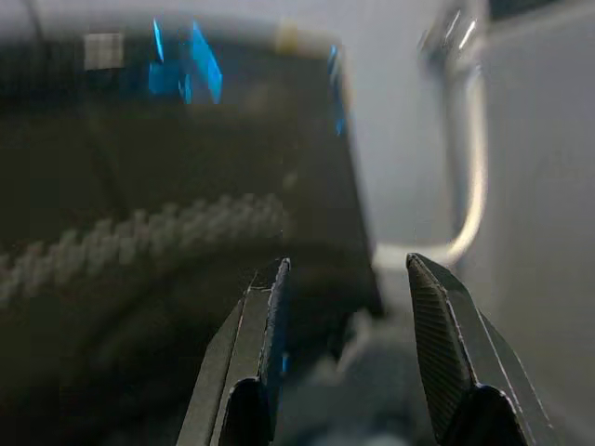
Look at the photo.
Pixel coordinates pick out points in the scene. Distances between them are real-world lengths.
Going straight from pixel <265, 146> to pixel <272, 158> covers 1.2 centimetres.
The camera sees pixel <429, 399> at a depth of 8.4 centimetres.
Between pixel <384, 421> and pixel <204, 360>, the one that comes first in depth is pixel <204, 360>.
